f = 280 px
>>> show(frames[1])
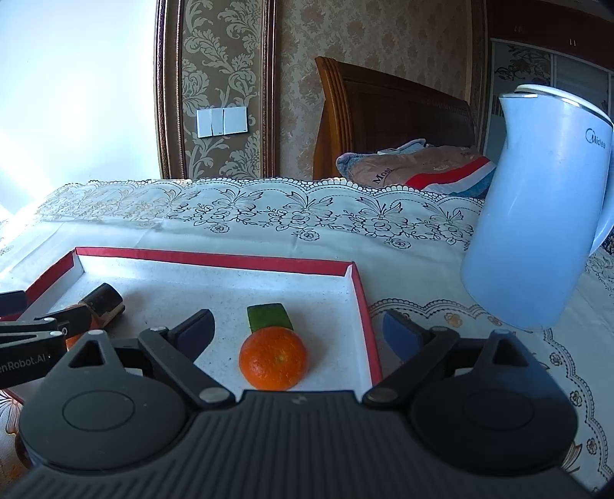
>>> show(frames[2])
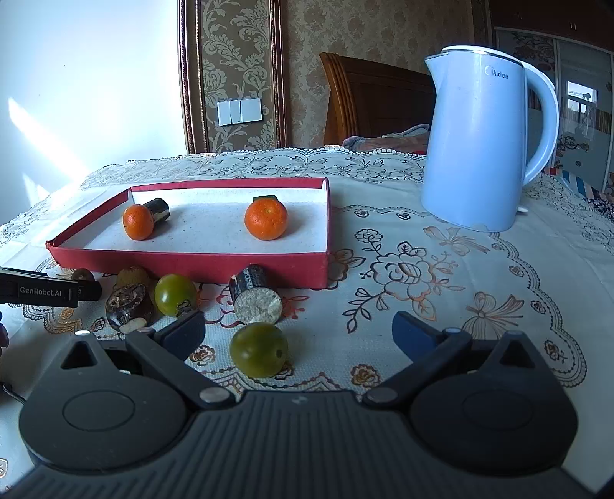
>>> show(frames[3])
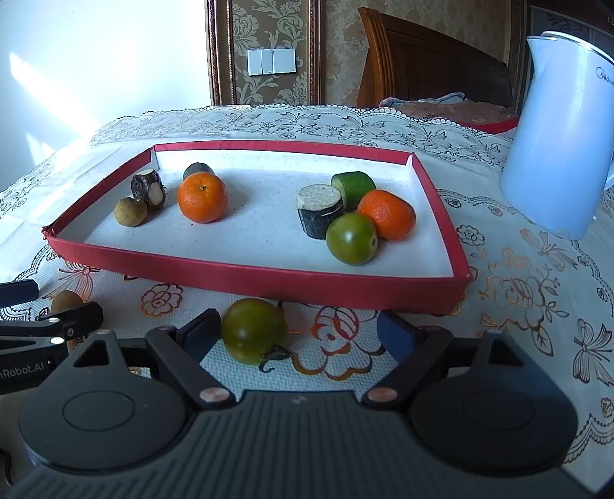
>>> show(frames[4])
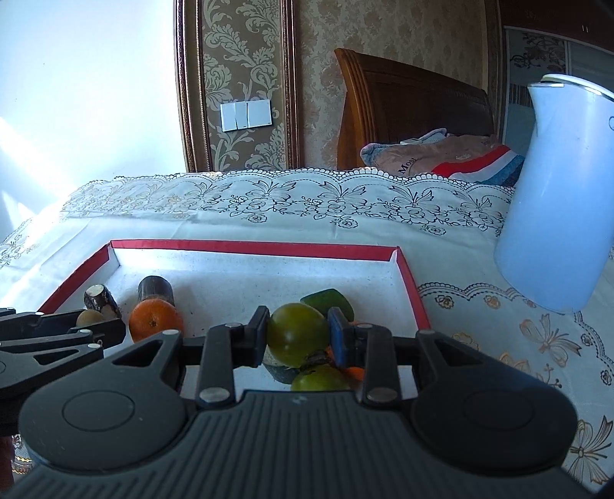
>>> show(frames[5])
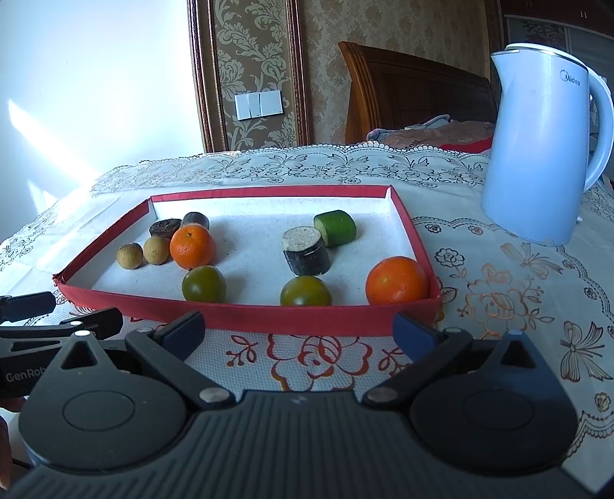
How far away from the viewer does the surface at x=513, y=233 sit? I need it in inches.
Approximately 10.7 in

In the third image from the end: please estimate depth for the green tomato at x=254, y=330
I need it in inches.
Approximately 5.1 in

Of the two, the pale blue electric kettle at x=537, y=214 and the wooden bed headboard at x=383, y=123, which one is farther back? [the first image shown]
The wooden bed headboard

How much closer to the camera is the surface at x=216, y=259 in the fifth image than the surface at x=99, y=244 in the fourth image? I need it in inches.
2.8 in

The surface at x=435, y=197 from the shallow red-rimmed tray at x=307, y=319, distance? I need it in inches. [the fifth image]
Approximately 11.3 in

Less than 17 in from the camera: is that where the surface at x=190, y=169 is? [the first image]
No

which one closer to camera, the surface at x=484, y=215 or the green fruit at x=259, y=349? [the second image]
The green fruit at x=259, y=349

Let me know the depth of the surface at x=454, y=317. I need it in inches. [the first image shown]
Approximately 9.3 in

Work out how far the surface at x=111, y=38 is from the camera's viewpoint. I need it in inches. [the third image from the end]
Approximately 21.9 in

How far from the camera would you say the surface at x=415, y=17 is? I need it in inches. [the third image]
Approximately 40.1 in

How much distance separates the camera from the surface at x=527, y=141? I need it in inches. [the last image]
Approximately 9.0 in

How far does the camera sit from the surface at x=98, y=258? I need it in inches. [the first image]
Approximately 10.4 in

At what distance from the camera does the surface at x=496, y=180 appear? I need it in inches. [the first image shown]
Approximately 9.4 in

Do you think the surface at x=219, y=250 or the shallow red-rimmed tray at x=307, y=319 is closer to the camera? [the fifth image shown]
The shallow red-rimmed tray at x=307, y=319

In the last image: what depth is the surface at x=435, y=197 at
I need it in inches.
Approximately 14.2 in

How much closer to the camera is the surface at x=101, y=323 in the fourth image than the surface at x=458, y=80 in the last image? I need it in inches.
52.0 in

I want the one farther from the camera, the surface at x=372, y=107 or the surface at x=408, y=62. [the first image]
The surface at x=408, y=62

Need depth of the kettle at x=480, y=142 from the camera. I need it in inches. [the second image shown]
Approximately 10.8 in

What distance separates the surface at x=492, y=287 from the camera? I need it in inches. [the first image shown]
Approximately 9.4 in

